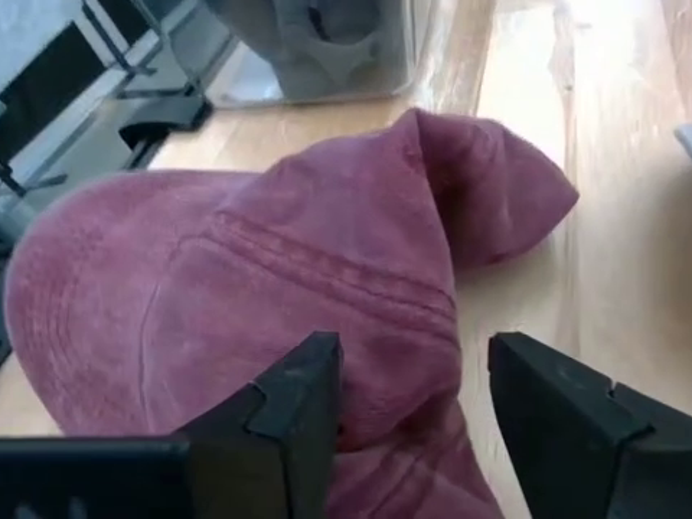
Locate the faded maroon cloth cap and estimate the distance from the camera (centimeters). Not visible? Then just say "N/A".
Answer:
(253,302), 11.7 centimetres
